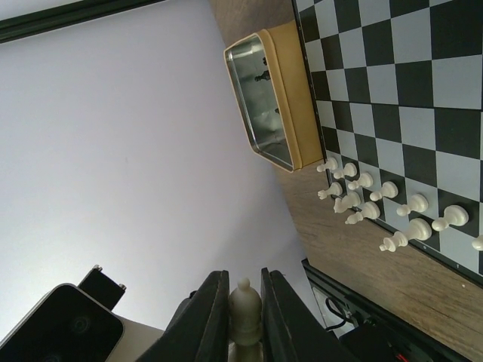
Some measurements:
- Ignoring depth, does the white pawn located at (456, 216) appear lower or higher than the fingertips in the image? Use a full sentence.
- In the image, the white pawn located at (456, 216) appears higher than the fingertips.
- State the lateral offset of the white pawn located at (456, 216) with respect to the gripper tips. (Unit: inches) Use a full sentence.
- The lateral move that lines the hand up with the white pawn located at (456, 216) is 6.1 inches right.
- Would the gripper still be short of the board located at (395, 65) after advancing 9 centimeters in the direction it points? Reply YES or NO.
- YES
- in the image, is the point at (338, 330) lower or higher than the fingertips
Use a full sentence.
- The point at (338, 330) is lower in the image.
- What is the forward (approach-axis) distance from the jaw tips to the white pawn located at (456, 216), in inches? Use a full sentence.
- Looking down the gripper's axis, the fingertips are behind the white pawn located at (456, 216) by 4.4 inches.
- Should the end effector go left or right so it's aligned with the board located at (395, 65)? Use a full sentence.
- For alignment with the board located at (395, 65), the direction of travel is right.
